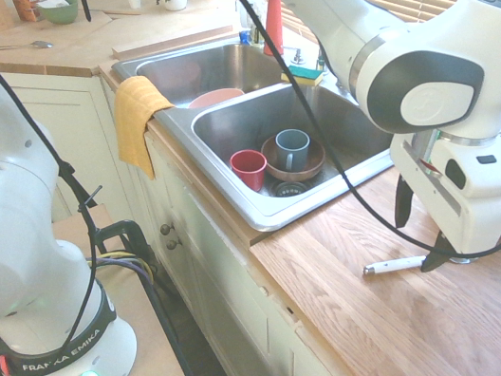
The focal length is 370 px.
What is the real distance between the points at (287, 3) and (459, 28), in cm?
16.6
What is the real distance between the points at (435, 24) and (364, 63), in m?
0.07
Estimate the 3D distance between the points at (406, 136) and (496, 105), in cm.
14.8
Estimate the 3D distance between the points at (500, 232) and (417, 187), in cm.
11.5
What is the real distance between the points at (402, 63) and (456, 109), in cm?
7.1
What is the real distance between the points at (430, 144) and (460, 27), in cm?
13.3
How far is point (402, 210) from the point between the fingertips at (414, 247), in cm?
5.5
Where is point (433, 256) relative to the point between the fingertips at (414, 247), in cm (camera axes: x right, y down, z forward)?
0.1, -0.5, -6.6
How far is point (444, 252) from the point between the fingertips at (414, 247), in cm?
8.1
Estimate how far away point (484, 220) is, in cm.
38.3
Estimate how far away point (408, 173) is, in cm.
51.1
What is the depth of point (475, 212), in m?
0.38
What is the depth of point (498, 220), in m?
0.39
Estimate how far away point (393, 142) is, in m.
0.55
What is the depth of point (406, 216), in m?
0.57
